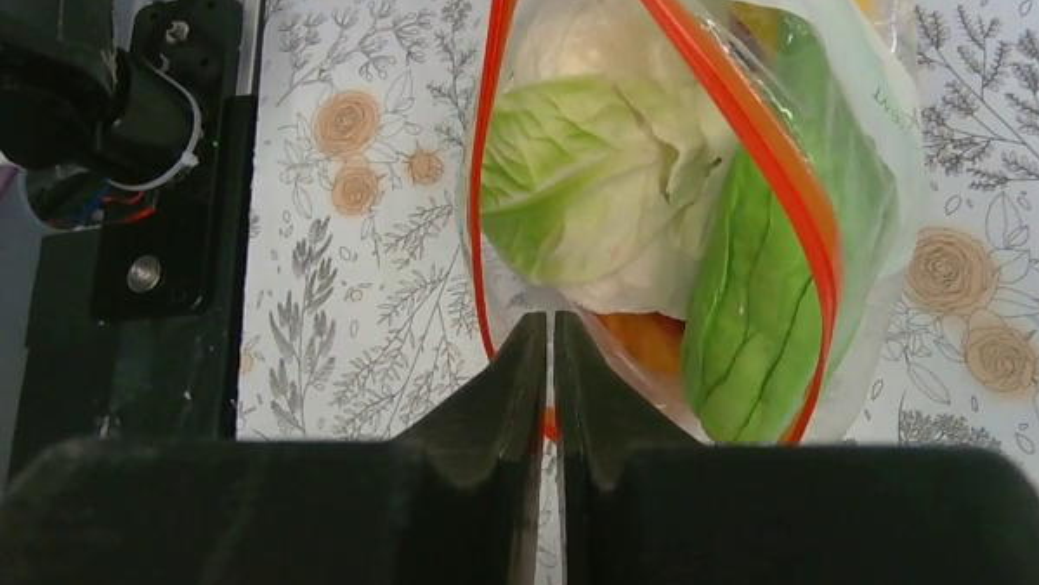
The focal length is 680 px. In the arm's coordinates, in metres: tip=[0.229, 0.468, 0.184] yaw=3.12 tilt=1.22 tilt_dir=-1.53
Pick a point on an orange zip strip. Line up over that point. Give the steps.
Orange zip strip: at (753, 129)
Spot straight below the gripper: (618, 407)
Gap right in the picture ≈ 0.042 m
Gap up in the picture ≈ 0.027 m
Picture right, in the arm's axes = (cos(yaw), sin(yaw)) = (cos(3.12), sin(3.12)) = (-1.000, 0.022)
Picture up, in the arm's axes = (-sin(yaw), cos(yaw)) = (-0.022, -1.000)
Move = gap right · picture right + gap up · picture up = 0.042 · (-1.000, 0.022) + 0.027 · (-0.022, -1.000) = (-0.043, -0.026) m
New position = tip + move = (0.229, 0.468) + (-0.043, -0.026) = (0.186, 0.442) m
Length of the move = √((-0.043)² + (-0.026)²) = 0.050 m
Lined up before moving (within 0.02 m)? 0.050 ≥ 0.02, so no
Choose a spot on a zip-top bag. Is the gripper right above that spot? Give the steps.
Zip-top bag: at (696, 170)
Spot straight below the gripper: (618, 407)
Gap right in the picture ≈ 0.035 m
Gap up in the picture ≈ 0.046 m
Picture right, in the arm's axes = (cos(yaw), sin(yaw)) = (cos(3.12), sin(3.12)) = (-1.000, 0.022)
Picture up, in the arm's axes = (-sin(yaw), cos(yaw)) = (-0.022, -1.000)
Move = gap right · picture right + gap up · picture up = 0.035 · (-1.000, 0.022) + 0.046 · (-0.022, -1.000) = (-0.036, -0.045) m
New position = tip + move = (0.229, 0.468) + (-0.036, -0.045) = (0.193, 0.423) m
Length of the move = √((-0.036)² + (-0.045)²) = 0.058 m
Lined up (within 0.02 m)? 0.058 ≥ 0.02, so no
